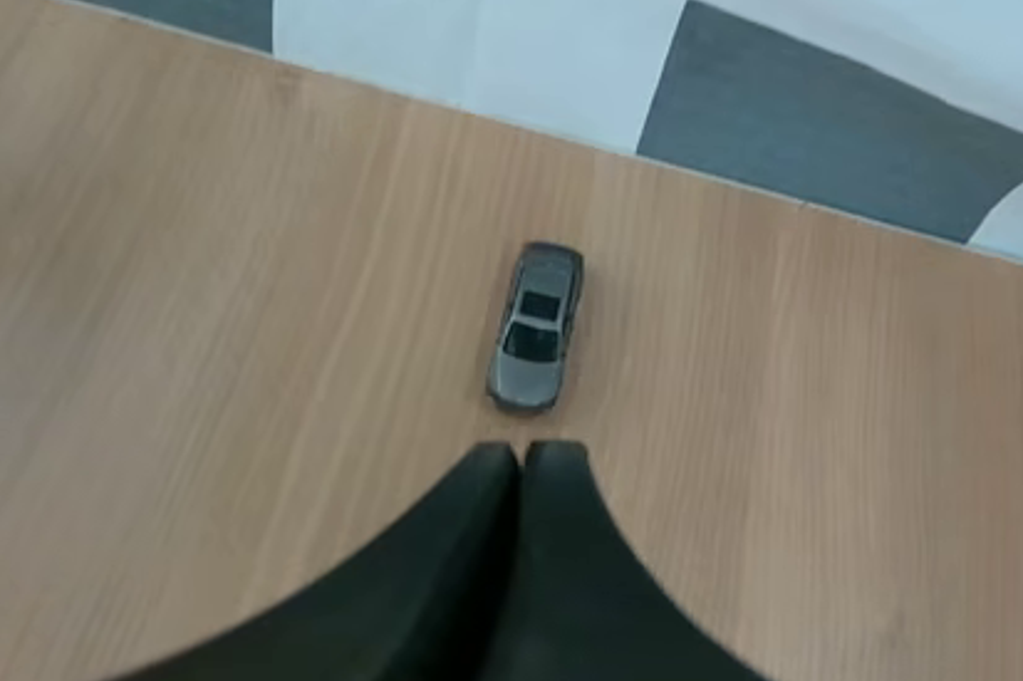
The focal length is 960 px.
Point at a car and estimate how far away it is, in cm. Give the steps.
Position in the image: (548, 271)
Opposite edges: (518, 412), (551, 244)
Apparent span = sqrt((551 - 518)**2 + (412 - 244)**2) = 171 px
Real span ~ 6.4 cm
Depth = focal length * real span / apparent span = 960 * 6.4 / 171 = 35.9 cm
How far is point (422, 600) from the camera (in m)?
0.074
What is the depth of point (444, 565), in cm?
8.1
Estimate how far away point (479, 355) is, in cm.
35.9
